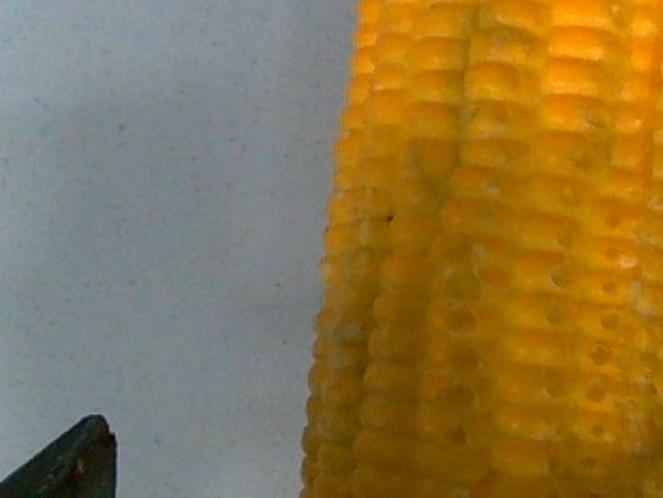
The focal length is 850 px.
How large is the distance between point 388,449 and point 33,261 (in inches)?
3.31

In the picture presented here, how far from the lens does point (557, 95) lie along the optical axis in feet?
0.30

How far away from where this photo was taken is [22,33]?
0.16m

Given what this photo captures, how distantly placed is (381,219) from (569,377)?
27 millimetres

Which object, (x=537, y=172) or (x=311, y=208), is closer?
(x=537, y=172)

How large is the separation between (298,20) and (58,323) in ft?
0.22

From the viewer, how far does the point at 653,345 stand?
0.296 ft

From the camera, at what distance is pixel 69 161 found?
15.2 centimetres

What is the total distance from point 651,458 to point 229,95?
9.2 cm

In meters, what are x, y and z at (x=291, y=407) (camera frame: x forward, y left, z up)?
(0.139, 0.006, -0.026)

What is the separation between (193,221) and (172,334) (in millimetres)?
19

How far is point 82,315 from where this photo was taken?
14.8 centimetres

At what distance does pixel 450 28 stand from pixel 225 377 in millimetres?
72

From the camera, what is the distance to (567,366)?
88 mm

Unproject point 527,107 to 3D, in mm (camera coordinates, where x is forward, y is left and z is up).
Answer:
(92, -21, 15)

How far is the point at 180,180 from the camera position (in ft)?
0.48

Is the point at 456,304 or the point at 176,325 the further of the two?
the point at 176,325

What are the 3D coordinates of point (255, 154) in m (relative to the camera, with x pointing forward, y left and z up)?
(0.145, 0.013, 0.016)

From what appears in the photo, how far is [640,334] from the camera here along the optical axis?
0.293 ft

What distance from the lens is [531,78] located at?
9.2cm
